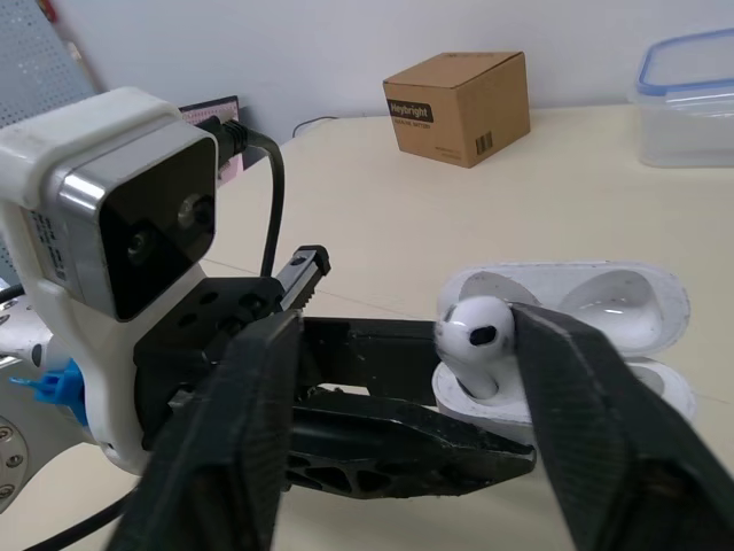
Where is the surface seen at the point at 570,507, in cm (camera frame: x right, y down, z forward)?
(3.4, 3.8, 7.3)

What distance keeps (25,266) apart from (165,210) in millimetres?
33

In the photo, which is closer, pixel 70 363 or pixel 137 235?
pixel 137 235

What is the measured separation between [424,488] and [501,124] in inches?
20.30

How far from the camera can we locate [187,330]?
125mm

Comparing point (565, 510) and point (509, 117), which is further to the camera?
point (509, 117)

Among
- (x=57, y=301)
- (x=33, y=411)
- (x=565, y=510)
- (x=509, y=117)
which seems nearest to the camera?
(x=565, y=510)

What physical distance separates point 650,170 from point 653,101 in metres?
0.069

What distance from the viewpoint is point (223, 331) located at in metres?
0.125

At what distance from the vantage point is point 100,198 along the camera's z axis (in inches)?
3.36

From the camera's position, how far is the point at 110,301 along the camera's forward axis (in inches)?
3.95

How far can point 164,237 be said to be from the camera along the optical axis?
0.349ft

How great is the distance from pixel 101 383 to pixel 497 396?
0.101 meters

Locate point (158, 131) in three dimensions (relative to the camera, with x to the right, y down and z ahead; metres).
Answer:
(-0.047, -0.033, 0.102)

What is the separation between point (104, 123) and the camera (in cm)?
9.6

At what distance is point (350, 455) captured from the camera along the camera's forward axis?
0.099 m

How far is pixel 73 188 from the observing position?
0.088 m

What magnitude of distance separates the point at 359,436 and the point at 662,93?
427 mm

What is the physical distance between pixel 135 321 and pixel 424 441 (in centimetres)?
8.5

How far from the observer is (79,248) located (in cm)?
9.2

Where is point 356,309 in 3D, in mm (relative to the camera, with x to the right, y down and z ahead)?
(-8, 27, 379)

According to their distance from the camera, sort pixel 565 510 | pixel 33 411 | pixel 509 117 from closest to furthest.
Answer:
pixel 565 510 < pixel 33 411 < pixel 509 117

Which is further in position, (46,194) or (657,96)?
(657,96)
